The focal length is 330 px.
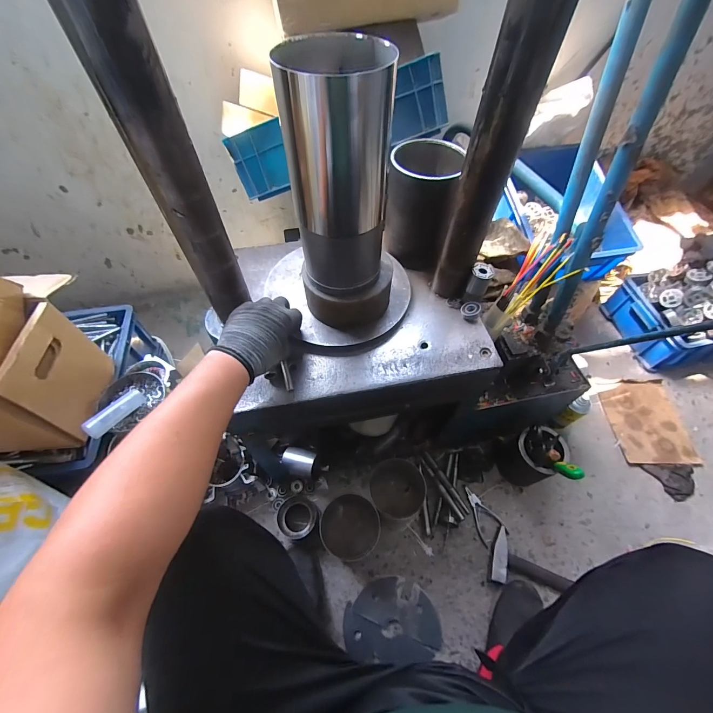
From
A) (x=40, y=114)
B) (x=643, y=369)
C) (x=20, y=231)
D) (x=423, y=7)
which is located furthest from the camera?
(x=643, y=369)

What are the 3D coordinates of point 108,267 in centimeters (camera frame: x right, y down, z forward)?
(-80.1, -28.9, 105.6)

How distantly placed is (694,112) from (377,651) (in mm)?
1898

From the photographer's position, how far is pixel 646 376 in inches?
39.83

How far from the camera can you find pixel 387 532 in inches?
31.12

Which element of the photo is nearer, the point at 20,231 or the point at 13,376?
the point at 13,376

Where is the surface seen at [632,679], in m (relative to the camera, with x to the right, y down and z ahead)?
(0.295, 0.346, 0.349)

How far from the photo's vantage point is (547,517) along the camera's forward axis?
2.653 ft

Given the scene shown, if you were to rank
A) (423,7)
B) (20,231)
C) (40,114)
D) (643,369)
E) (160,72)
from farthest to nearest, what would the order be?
(643,369)
(20,231)
(40,114)
(423,7)
(160,72)

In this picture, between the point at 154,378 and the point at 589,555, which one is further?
the point at 589,555

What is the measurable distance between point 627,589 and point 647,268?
3.919 ft

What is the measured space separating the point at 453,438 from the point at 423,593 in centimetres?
38.7

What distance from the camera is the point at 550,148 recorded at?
1.000m

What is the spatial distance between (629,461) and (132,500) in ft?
3.696

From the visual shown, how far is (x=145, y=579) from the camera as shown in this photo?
0.257 meters

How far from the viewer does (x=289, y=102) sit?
31.6 cm

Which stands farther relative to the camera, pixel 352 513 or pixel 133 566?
pixel 352 513

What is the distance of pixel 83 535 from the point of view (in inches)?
9.05

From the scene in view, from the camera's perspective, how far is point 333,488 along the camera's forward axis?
85.2 centimetres

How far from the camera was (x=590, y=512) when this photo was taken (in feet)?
2.677

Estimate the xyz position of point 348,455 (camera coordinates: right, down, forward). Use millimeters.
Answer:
(-20, 249, 820)

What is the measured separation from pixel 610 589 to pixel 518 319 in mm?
467

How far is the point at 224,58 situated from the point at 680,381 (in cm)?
152.1
